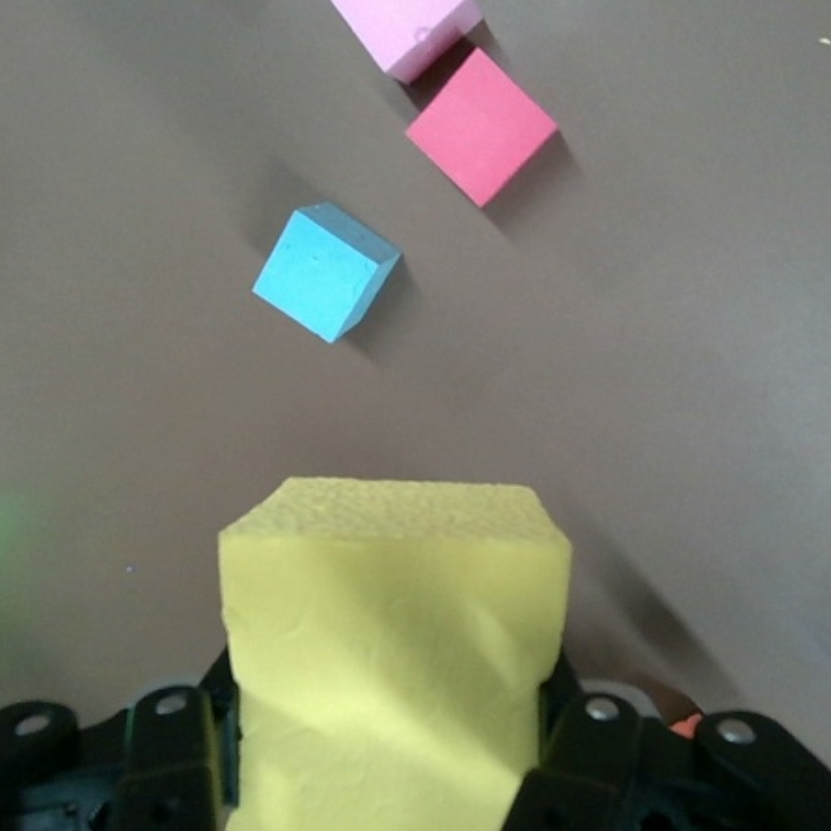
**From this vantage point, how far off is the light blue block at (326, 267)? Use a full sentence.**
Measured from the camera, the light blue block at (326, 267) is 43 centimeters away.

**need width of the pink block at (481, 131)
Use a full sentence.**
From the image, the width of the pink block at (481, 131) is estimated at 6 centimeters.

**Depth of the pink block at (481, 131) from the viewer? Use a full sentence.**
The depth of the pink block at (481, 131) is 40 centimeters.

